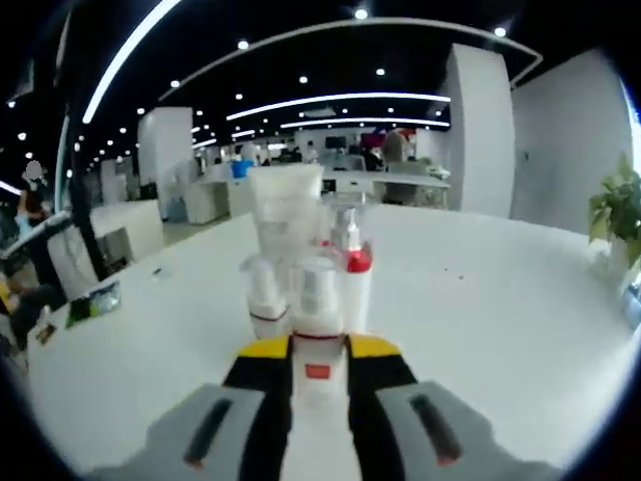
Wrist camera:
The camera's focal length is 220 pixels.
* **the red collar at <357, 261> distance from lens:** 138 millimetres
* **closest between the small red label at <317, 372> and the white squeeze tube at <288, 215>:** The small red label
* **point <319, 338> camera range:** 103 millimetres
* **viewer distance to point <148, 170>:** 3243 millimetres
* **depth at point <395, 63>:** 2615 millimetres
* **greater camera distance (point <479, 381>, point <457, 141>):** Point <457, 141>
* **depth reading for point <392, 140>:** 3569 millimetres
